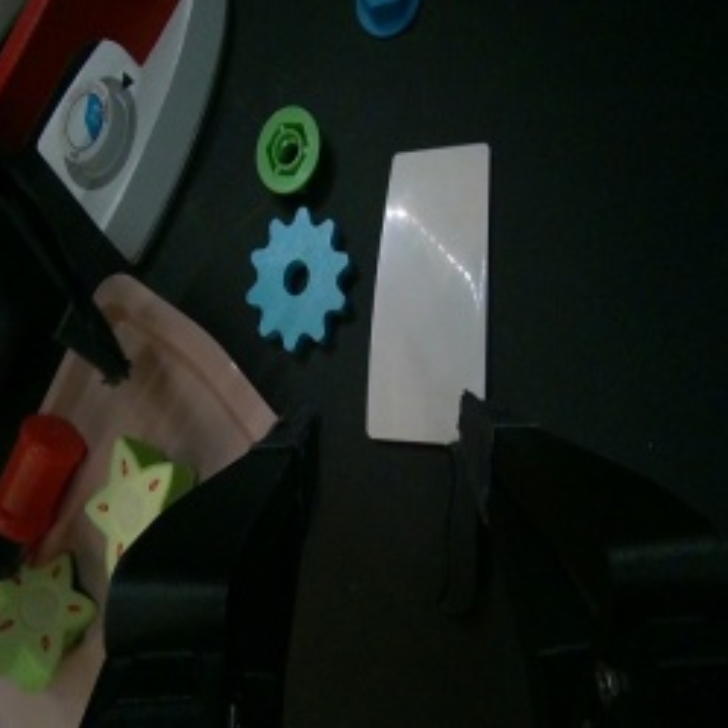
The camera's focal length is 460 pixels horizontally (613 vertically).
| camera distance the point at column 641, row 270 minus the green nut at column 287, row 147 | -2.7 in |
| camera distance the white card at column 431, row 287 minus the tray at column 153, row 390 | -1.8 in |
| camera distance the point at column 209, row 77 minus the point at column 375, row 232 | 2.0 in |
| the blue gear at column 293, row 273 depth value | 12.8 in |
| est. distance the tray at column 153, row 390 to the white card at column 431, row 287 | 8.4 in |
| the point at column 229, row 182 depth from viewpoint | 14.2 in |
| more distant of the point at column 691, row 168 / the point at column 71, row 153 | the point at column 71, row 153 |
